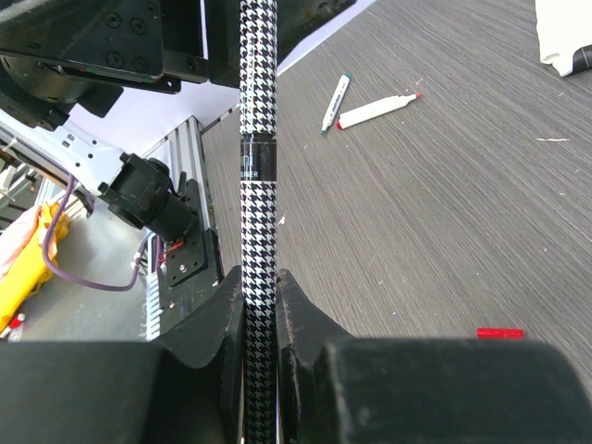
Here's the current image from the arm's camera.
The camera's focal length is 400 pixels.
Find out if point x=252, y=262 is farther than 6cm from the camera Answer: yes
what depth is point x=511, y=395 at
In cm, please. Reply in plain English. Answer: Roughly 3.2cm from the viewpoint.
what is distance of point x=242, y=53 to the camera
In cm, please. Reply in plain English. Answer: It's roughly 10.0cm from the lens.
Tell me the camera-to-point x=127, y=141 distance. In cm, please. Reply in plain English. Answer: Roughly 81.2cm.
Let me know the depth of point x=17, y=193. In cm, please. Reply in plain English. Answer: 123.0cm.
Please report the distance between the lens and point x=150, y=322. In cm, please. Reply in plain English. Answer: It's about 53.5cm away.
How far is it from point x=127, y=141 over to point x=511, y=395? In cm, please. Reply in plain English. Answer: It comes to 88.2cm.
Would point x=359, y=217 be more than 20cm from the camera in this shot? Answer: yes
